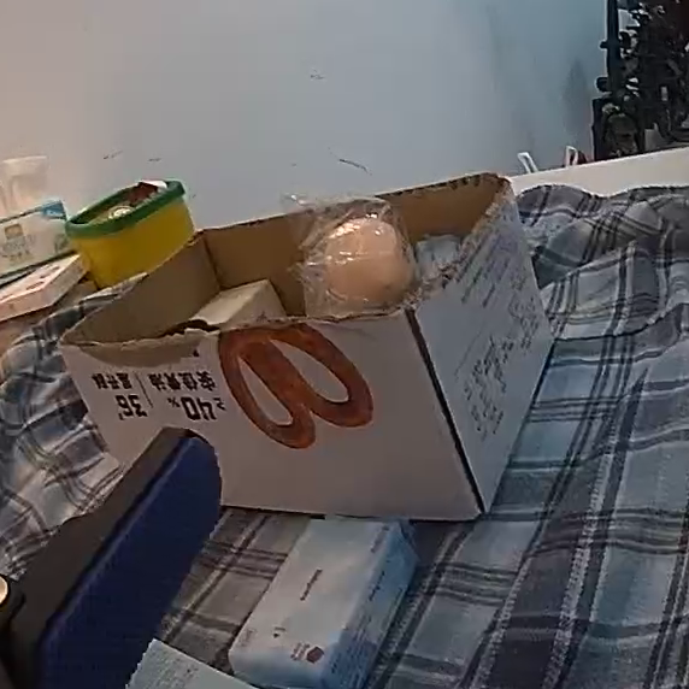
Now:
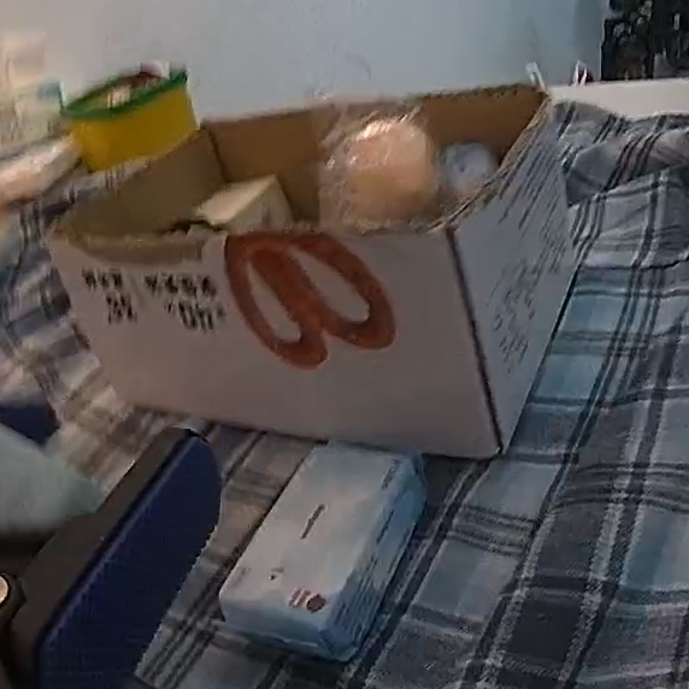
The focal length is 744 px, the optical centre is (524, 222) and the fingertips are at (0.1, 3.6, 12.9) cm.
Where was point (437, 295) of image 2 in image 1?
[406, 373]
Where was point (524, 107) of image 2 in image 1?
[485, 195]
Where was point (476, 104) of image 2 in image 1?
[442, 196]
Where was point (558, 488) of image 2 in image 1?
[535, 541]
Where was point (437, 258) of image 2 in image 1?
[402, 338]
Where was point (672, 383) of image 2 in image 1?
[634, 436]
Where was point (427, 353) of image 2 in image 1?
[402, 426]
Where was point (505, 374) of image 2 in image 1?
[479, 441]
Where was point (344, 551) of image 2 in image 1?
[339, 609]
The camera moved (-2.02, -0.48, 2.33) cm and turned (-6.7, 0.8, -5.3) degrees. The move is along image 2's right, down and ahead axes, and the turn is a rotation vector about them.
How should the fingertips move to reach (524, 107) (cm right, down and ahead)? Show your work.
Match in image 1: (485, 195)
Lens distortion: small
With the camera's turn undone = (485, 195) rotated by (6.7, -0.8, 5.3) degrees = (481, 103)
Parallax in x = 481 − 524 = -43 px
Pixels from centre = 481 − 524 = -43 px
Depth = (focal length × move right − pixels from centre × move ahead) / parallax = (744 × (-2.02) − (-43) × 2.33) / (-43) = (-1502.88 − (-100.19)) / (-43) = -1402.69 / (-43) = 32.6 cm
Right of the camera = (x − centre x) × depth / focal length = (524 − 524) × 32.6 / 744 = 0.0 cm
Down from the camera = (y − centre y) × depth / focal length = (107 − 222) × 32.6 / 744 = -5.0 cm
Offset = (right, down, depth) − fingertips = (0.0, -5.0, 32.6) − (0.1, 3.6, 12.9) = (-0.1, -8.6, 19.7) cm
Is that point where the fingertips would close? no
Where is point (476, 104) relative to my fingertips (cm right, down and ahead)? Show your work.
Match in image 1: (442, 196)
Lens distortion: small
With the camera's turn undone = (442, 196) rotated by (6.7, -0.8, 5.3) degrees = (437, 100)
Parallax in x = 437 − 476 = -39 px
Pixels from centre = 437 − 524 = -87 px
Depth = (focal length × move right − pixels from centre × move ahead) / parallax = (744 × (-2.02) − (-87) × 2.33) / (-39) = (-1502.88 − (-202.71)) / (-39) = -1300.17 / (-39) = 33.3 cm
Right of the camera = (x − centre x) × depth / focal length = (476 − 524) × 33.3 / 744 = -2.1 cm
Down from the camera = (y − centre y) × depth / focal length = (104 − 222) × 33.3 / 744 = -5.3 cm
Offset = (right, down, depth) − fingertips = (-2.1, -5.3, 33.3) − (0.1, 3.6, 12.9) = (-2.2, -8.9, 20.4) cm
Is that point where the fingertips would close? no
